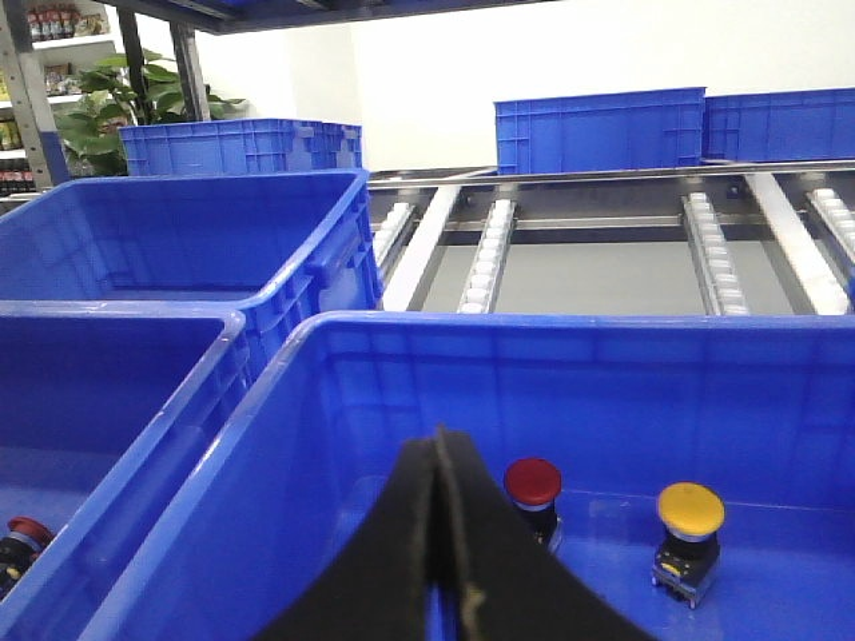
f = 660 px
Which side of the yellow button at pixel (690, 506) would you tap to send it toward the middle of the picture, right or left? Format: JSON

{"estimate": "right"}

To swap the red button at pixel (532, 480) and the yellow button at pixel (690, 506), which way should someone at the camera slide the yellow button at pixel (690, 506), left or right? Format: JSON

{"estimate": "left"}

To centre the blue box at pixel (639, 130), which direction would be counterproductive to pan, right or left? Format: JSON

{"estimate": "left"}

